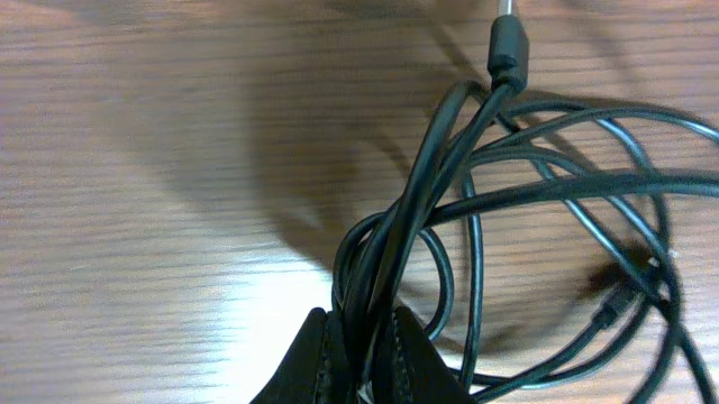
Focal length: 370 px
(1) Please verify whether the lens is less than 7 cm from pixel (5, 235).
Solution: no
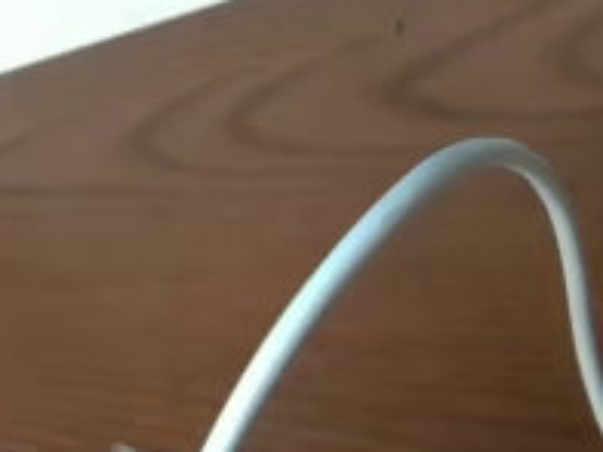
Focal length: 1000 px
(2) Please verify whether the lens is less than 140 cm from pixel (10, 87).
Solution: yes
